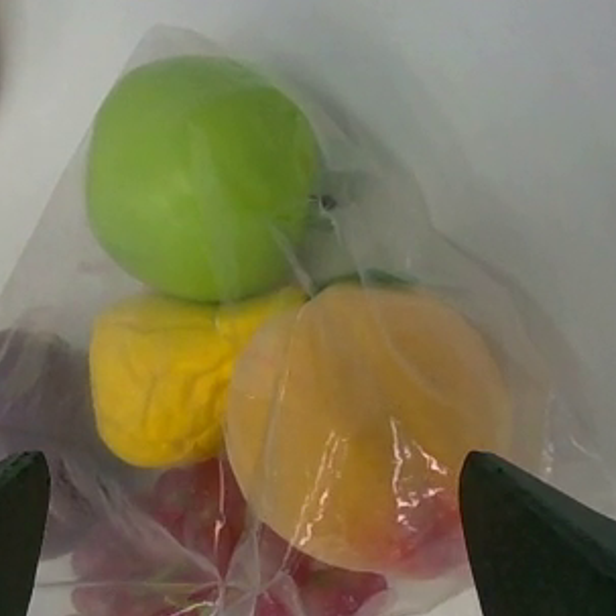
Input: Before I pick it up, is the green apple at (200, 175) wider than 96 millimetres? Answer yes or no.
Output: No
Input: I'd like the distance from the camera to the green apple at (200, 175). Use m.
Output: ~0.230 metres
